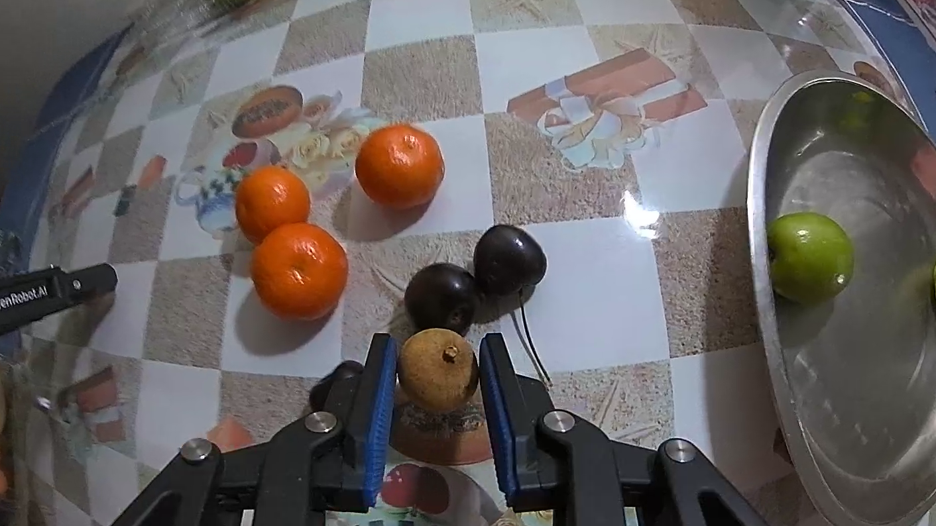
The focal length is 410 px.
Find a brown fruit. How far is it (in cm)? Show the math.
Location: (436, 361)
Endpoints: (438, 328), (438, 412)
Size in pixels = 412 - 328 = 84 px
Real size ~ 2.5 cm
Distance = focal length * real size / size in pixels = 410 * 2.5 / 84 = 12.2 cm
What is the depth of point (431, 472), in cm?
13.6
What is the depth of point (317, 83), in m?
0.23
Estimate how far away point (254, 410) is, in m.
0.16
